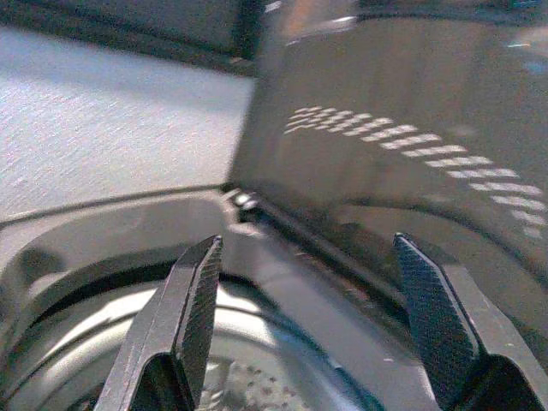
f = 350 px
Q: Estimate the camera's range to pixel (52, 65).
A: 44.4cm
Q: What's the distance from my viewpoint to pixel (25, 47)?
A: 42.0cm
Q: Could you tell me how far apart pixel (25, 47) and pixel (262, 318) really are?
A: 45.3cm
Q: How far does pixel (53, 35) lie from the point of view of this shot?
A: 43.2cm
